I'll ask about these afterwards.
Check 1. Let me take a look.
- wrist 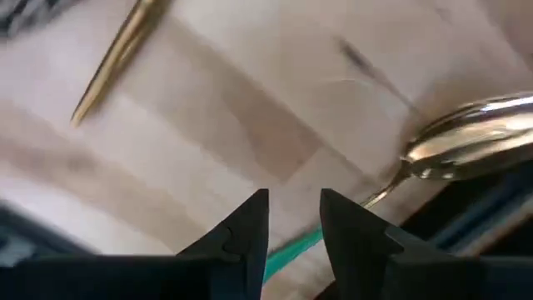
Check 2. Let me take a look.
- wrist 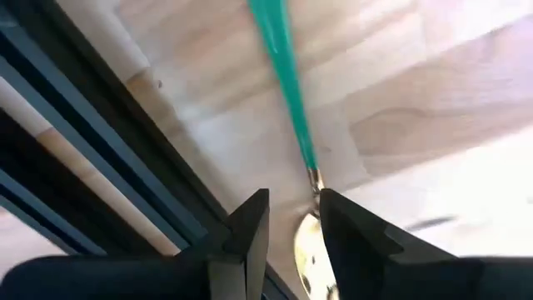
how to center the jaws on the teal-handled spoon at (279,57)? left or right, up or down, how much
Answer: Left by 0.6 cm, up by 5.3 cm.
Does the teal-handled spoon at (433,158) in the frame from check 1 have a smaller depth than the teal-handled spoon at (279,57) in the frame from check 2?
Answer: No.
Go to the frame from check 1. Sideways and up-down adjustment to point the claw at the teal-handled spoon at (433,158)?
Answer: Right by 7.4 cm, up by 0.4 cm.
